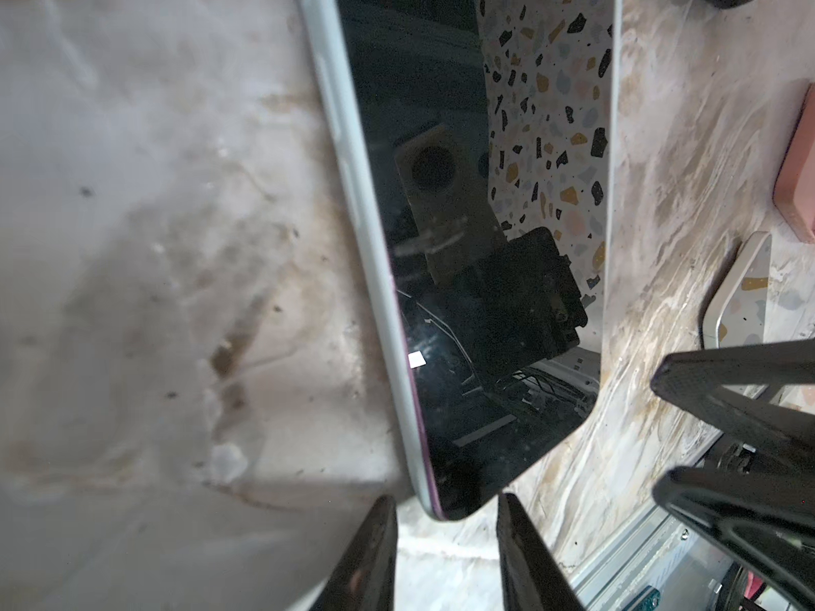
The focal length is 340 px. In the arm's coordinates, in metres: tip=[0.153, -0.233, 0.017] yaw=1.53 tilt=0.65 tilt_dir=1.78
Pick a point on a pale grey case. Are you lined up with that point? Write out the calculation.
Pale grey case: pixel (372, 253)
Where the gripper would land, going straight down: (443, 520)
Gap right in the image ≈ -0.014 m
Gap up in the image ≈ 0.068 m
Image right, in the arm's axes = (cos(yaw), sin(yaw)) = (cos(1.53), sin(1.53)) = (0.041, 0.999)
Image up, in the arm's axes = (-sin(yaw), cos(yaw)) = (-0.999, 0.041)
Move = gap right · image right + gap up · image up = -0.014 · (0.041, 0.999) + 0.068 · (-0.999, 0.041) = (-0.069, -0.011) m
Goal = tip + move = (0.153, -0.233) + (-0.069, -0.011) = (0.084, -0.244) m
Length of the move = √((-0.069)² + (-0.011)²) = 0.070 m
Lined up (within 0.02 m)? 0.070 ≥ 0.02, so no
